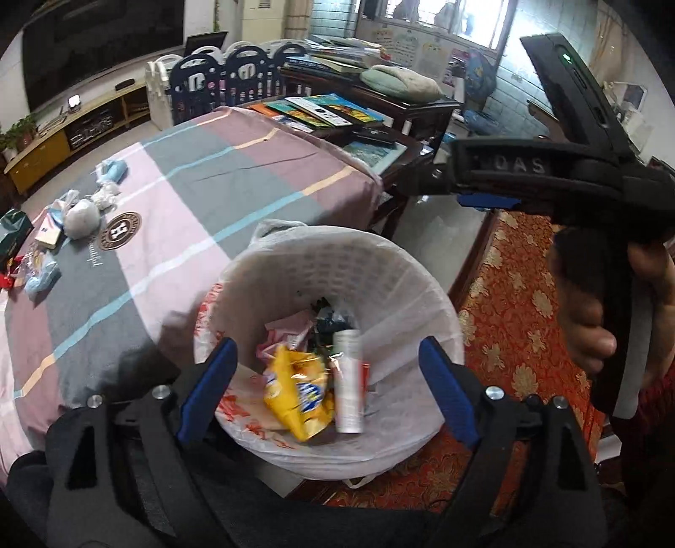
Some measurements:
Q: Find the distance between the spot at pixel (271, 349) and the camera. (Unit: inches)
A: The camera is 13.8 inches from the spot at pixel (271, 349).
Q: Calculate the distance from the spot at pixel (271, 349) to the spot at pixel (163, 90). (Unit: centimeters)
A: Roughly 169.0 centimeters in a straight line.
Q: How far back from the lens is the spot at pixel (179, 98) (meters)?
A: Around 1.134 meters.
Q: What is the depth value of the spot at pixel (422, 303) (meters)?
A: I'd estimate 0.306 meters.
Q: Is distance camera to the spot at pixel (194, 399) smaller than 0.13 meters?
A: yes
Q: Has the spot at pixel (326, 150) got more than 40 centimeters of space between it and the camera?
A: yes
